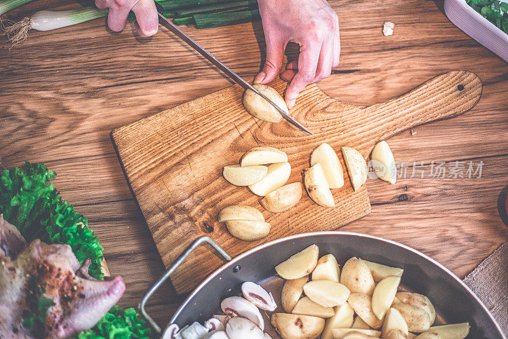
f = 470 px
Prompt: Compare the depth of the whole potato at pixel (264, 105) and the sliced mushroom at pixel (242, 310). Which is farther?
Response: The whole potato.

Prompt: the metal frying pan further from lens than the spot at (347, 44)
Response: No.

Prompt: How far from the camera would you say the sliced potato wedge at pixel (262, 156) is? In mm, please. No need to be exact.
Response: About 591 mm.

